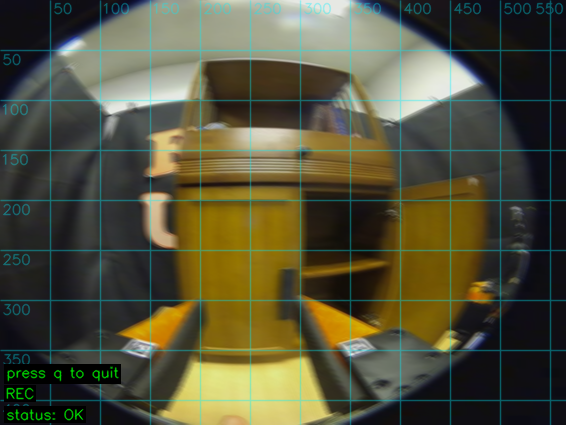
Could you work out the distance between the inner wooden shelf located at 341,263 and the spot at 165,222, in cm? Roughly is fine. 81 cm
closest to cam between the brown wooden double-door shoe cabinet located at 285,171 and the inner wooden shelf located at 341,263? the brown wooden double-door shoe cabinet
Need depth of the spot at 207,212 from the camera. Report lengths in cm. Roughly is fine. 37 cm
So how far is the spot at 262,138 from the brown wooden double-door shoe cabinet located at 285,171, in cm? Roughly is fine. 11 cm
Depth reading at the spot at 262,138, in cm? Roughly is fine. 40 cm
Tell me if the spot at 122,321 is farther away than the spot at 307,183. yes
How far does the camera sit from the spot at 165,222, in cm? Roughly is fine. 80 cm
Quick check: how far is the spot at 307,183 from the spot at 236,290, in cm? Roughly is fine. 32 cm
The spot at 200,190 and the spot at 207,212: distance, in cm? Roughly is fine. 5 cm
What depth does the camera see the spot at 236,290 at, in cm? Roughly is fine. 38 cm
